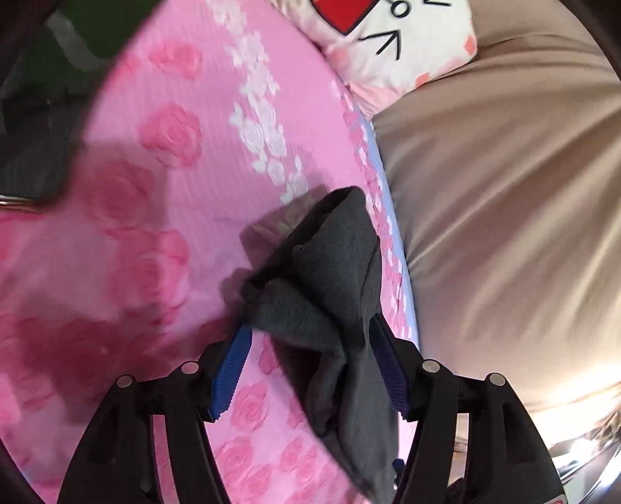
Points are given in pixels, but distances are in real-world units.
1. How far would I have to move to get from the point at (462, 170) to the point at (264, 372) in a straight line? Use a full sentence.
The point at (462, 170) and the point at (264, 372) are 52.1 cm apart.
2. Give the depth of the bedspread near (163, 201) relative to the camera. Use a full sentence.
The distance between the lens and the bedspread near (163, 201) is 9.1 cm.
3. I want to know how far the point at (200, 290) is from the camera. Use a full sentence.
The camera sees the point at (200, 290) at a depth of 10.7 cm.
